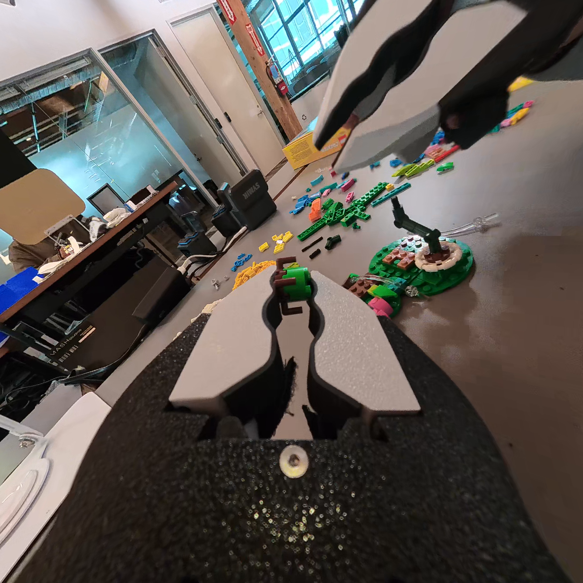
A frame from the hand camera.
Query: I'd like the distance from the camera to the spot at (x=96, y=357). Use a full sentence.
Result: The camera is separated from the spot at (x=96, y=357) by 44.2 cm.
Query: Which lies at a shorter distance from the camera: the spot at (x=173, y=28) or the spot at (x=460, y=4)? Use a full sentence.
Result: Between the spot at (x=460, y=4) and the spot at (x=173, y=28), the nearer to the camera turns out to be the spot at (x=460, y=4).
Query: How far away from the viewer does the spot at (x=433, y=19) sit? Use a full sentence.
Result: Seen from the camera, the spot at (x=433, y=19) lies at a depth of 12.2 cm.
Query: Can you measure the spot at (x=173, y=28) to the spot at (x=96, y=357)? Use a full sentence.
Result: The actual distance between the spot at (x=173, y=28) and the spot at (x=96, y=357) is close to 514.7 cm.
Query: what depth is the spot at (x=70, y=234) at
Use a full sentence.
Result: The estimated depth of the spot at (x=70, y=234) from the camera is 139.1 cm.
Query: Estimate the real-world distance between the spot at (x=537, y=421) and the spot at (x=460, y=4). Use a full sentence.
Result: The actual distance between the spot at (x=537, y=421) and the spot at (x=460, y=4) is close to 20.2 cm.
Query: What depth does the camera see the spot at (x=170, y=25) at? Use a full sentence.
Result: The estimated depth of the spot at (x=170, y=25) from the camera is 349.5 cm.
